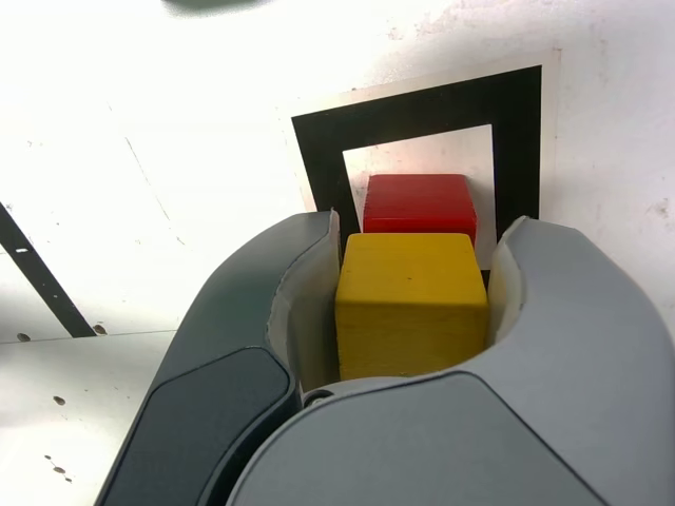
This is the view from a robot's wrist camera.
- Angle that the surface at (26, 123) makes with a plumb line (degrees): 90 deg
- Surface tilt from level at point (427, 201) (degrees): 88 deg
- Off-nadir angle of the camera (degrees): 34 deg
